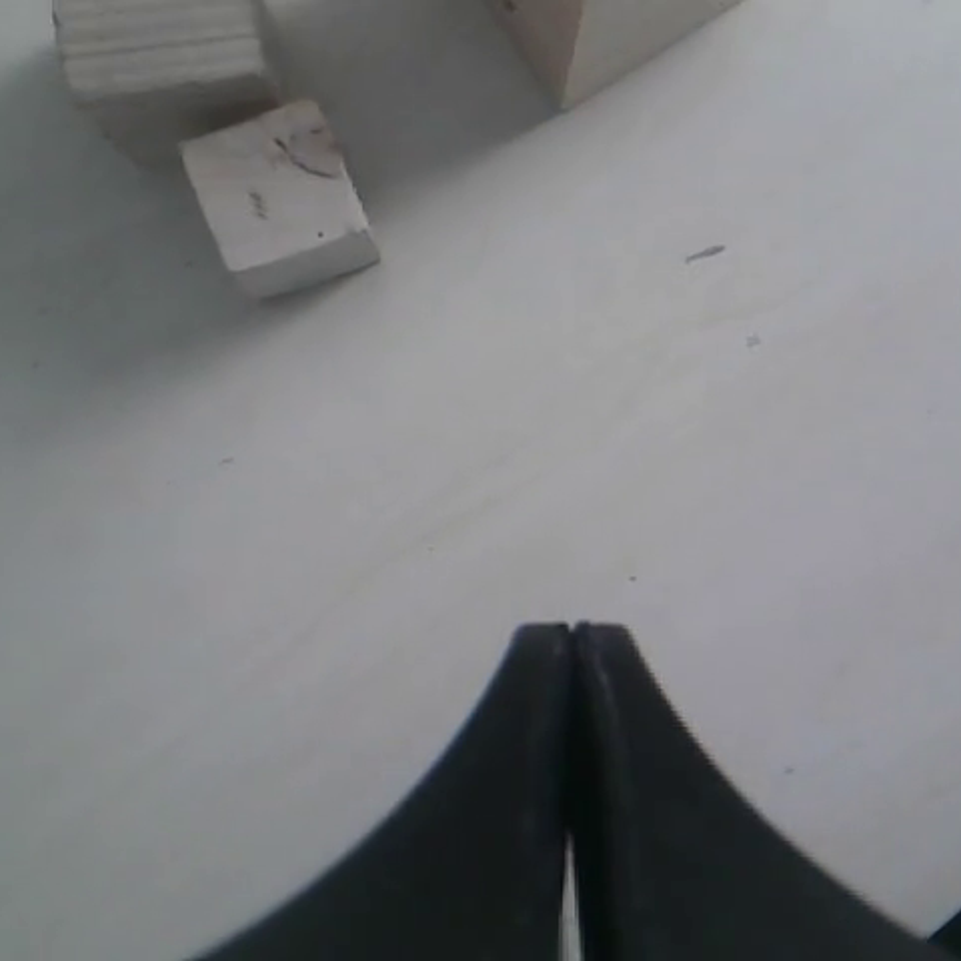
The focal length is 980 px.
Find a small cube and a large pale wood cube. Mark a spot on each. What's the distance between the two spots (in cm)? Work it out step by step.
Small cube: at (269, 175), depth ≈ 27.2 cm
Large pale wood cube: at (581, 45), depth ≈ 27.5 cm
Difference across the image ≈ 9.3 cm
Depth difference = 27.5 - 27.2 = 0.3 cm
Total distance = sqrt(difference across the image^2 + depth difference^2) = sqrt(9.3^2 + 0.3^2) = 9.3 cm
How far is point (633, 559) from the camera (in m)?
0.31
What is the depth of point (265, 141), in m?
0.27
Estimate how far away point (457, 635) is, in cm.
30.8
